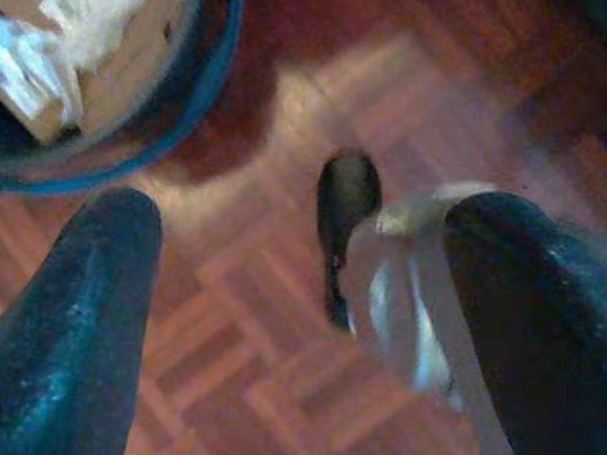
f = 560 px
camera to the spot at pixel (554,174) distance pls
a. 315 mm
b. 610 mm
b. 610 mm
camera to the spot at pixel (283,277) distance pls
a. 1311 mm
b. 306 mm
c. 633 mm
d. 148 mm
c. 633 mm
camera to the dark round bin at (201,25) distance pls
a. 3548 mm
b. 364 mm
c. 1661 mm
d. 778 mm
b. 364 mm
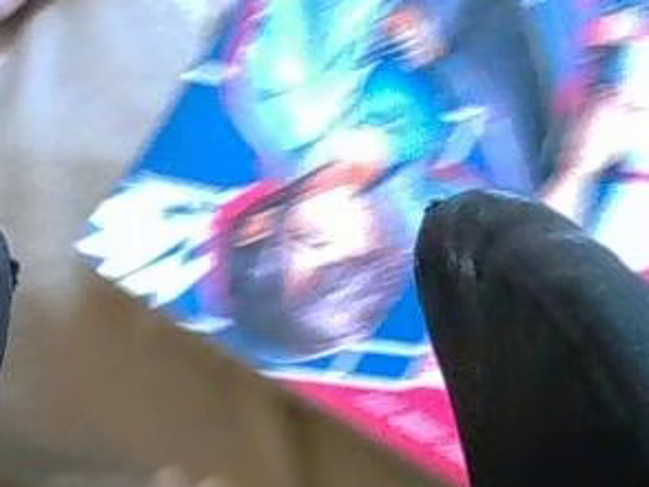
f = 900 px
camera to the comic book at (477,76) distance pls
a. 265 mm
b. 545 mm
a. 265 mm
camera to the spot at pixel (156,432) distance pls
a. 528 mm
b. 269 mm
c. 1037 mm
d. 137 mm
b. 269 mm
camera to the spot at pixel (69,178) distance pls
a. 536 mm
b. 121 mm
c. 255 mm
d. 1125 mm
c. 255 mm
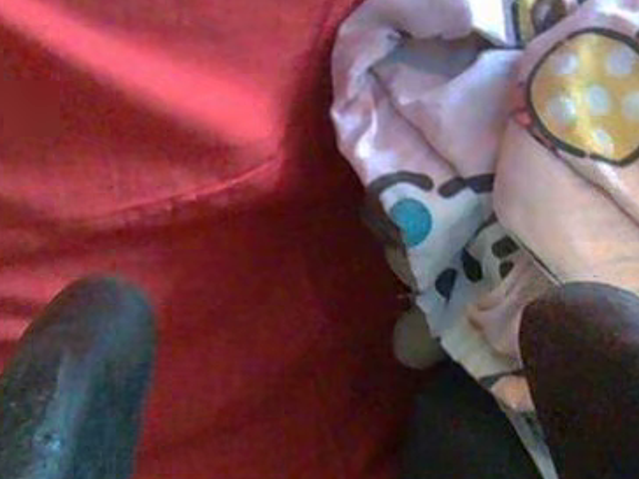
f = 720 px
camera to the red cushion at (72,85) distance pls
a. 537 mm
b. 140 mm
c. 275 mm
c. 275 mm
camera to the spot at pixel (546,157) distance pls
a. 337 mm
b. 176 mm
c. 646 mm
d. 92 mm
a. 337 mm
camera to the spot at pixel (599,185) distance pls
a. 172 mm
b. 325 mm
b. 325 mm
